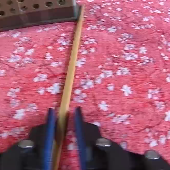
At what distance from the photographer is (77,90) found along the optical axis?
0.147 metres

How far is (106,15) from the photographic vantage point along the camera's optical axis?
21.8 cm

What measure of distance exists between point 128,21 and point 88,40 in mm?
72

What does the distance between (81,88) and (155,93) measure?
0.228ft

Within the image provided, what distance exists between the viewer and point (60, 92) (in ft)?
0.477

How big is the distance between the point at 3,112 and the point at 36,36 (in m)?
0.109

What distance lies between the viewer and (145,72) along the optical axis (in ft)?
0.505

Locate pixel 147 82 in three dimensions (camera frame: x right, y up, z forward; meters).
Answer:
(0.061, 0.002, 0.147)

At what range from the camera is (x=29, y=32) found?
20.2 cm

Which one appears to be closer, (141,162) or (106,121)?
(141,162)

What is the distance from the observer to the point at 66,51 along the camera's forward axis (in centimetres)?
17.6

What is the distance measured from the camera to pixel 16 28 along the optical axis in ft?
0.698

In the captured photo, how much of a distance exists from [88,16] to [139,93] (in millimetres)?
139

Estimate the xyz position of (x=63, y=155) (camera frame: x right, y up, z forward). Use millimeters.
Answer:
(-15, -54, 113)

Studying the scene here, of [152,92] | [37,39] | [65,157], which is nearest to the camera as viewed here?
[65,157]

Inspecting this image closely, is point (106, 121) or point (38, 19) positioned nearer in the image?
point (106, 121)

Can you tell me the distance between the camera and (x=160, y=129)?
0.120m
